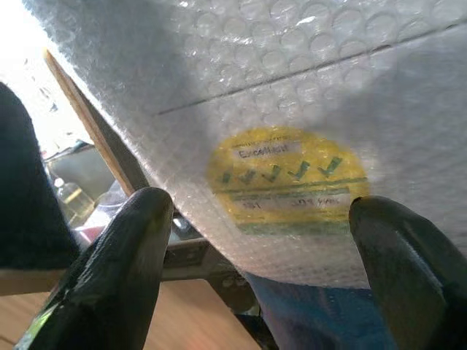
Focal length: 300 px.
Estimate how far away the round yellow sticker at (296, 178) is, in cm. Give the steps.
Physical size ≈ 8.0 cm
Endpoints: (208, 181), (366, 177)
Size in pixels = √((366 - 208)² + (181 - 177)²) = 158 px
Distance from the camera = focal length × physical size / size in pixels = 300 × 8.0 / 158 = 15.2 cm
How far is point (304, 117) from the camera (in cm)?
11.8
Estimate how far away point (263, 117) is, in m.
0.123
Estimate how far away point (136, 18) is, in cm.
11.0
